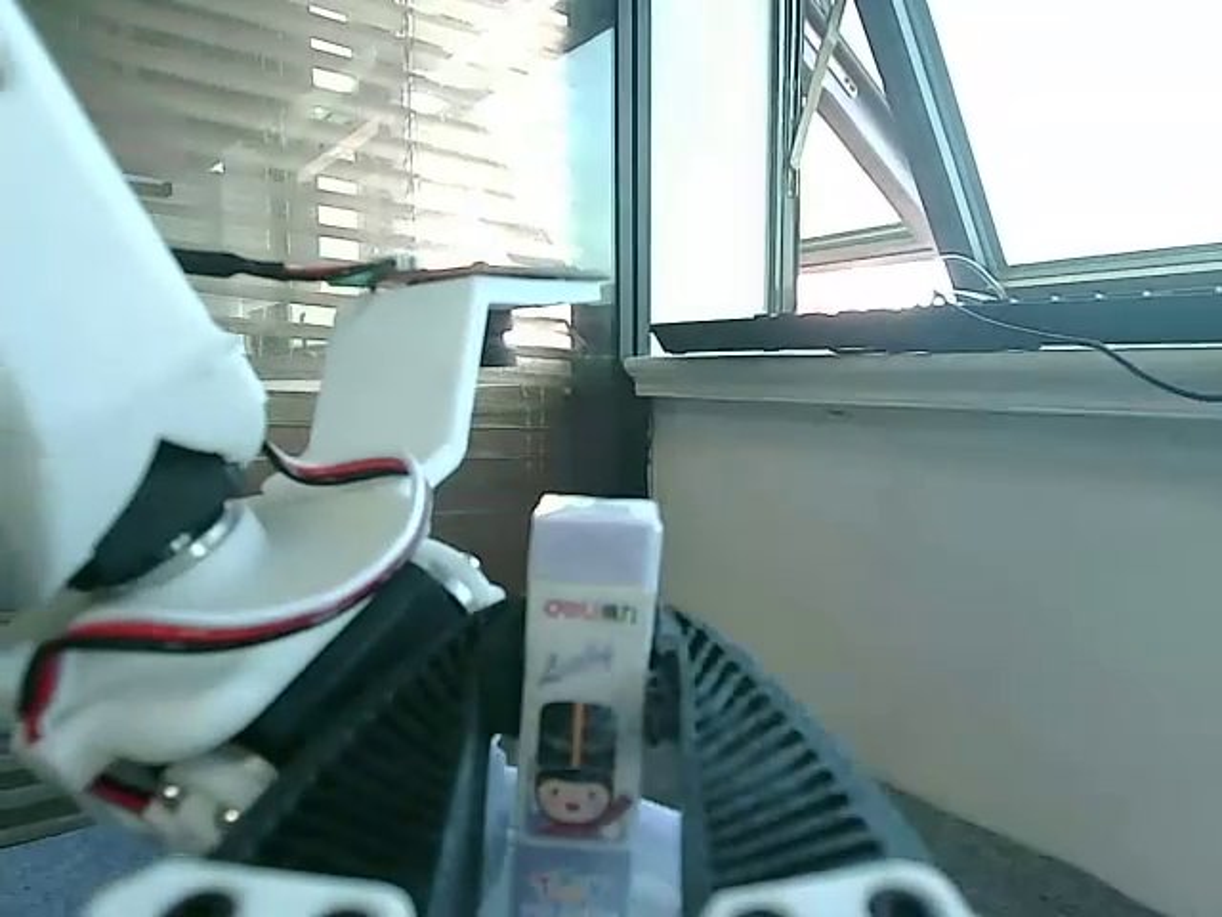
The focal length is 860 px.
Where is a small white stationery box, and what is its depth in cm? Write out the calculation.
Location: (589, 669)
Opposite edges: (522, 704), (644, 711)
Apparent size = sqrt((644 - 522)^2 + (711 - 704)^2) = 122 px
Physical size ≈ 1.6 cm
Distance from the camera = focal length * physical size / apparent size = 860 * 1.6 / 122 = 11.3 cm
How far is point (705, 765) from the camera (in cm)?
9.3
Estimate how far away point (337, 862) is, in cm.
7.8
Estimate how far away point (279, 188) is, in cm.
58.2
